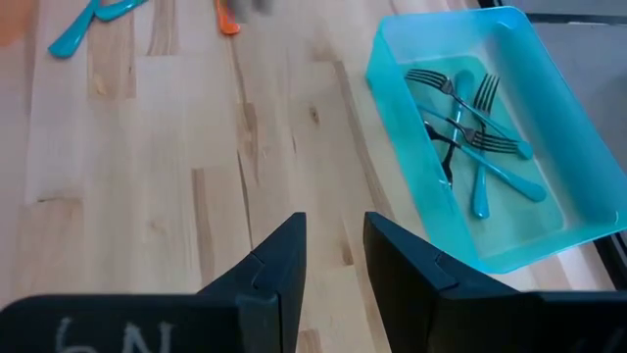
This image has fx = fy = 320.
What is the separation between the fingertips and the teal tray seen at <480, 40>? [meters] 0.39 meters
